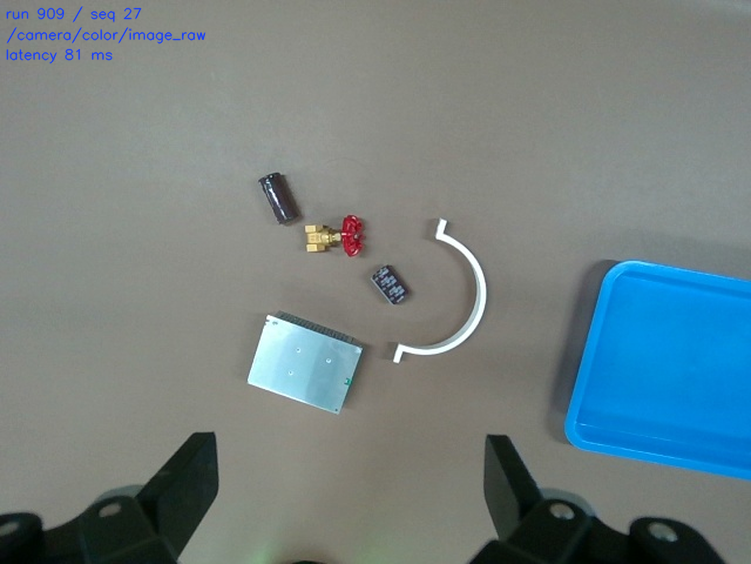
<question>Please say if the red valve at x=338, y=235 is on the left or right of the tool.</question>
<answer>left</answer>
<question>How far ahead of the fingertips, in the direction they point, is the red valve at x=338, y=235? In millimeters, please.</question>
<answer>425</answer>
